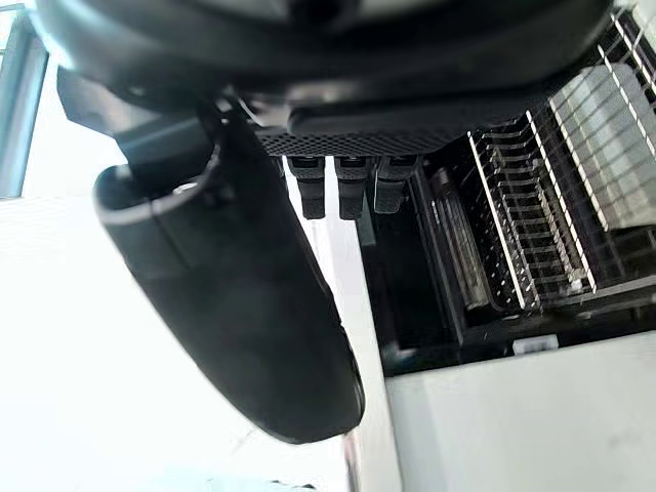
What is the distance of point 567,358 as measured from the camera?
388 millimetres

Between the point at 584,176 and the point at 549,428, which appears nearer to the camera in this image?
the point at 549,428

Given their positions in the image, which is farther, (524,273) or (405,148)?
(524,273)

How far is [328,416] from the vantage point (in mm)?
81

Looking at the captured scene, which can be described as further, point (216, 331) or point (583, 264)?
point (583, 264)

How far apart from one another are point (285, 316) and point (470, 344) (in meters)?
0.402

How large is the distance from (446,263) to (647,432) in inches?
12.09

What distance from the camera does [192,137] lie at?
1.99 inches

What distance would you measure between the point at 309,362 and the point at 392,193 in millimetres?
116

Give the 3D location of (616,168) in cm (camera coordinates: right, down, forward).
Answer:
(44.6, -13.2, 47.0)

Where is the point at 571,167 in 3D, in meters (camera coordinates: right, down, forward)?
(0.377, -0.134, 0.476)

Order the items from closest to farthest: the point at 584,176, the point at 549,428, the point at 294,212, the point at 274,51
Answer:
the point at 274,51, the point at 294,212, the point at 549,428, the point at 584,176

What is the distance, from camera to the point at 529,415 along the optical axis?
1.199ft

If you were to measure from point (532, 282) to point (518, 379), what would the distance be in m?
0.134

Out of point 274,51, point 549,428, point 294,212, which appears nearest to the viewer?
point 274,51

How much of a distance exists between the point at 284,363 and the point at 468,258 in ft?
1.422

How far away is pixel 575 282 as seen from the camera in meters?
0.412

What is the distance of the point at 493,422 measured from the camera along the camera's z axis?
363mm

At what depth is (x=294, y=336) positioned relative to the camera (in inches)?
2.64

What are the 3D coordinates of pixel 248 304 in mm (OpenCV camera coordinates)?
(-16, 10, 60)

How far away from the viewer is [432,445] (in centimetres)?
35.5

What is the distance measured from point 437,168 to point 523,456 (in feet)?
1.320

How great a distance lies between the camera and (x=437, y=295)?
425 millimetres
